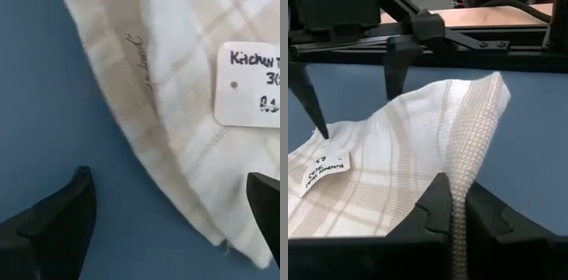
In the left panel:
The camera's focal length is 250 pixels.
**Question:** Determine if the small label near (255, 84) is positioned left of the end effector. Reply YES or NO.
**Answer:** NO

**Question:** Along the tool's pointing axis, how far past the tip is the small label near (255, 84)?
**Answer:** Around 2.2 centimeters

